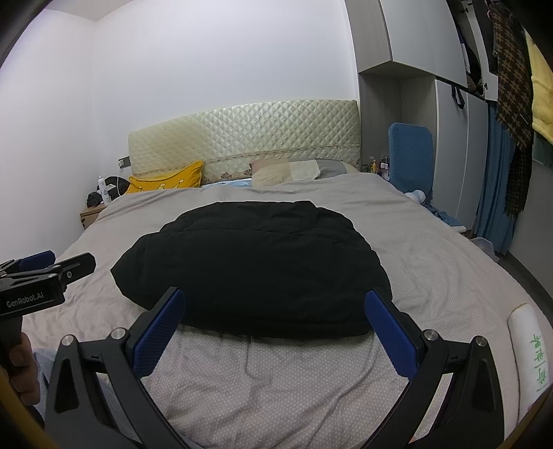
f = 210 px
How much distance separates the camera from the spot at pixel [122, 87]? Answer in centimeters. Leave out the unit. 113.9
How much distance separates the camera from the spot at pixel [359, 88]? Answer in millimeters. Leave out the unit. 1206
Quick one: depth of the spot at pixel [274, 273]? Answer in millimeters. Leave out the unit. 326
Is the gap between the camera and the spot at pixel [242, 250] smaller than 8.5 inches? no
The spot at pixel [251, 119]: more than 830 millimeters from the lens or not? yes
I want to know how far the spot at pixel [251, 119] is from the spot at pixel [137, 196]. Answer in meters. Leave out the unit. 0.896
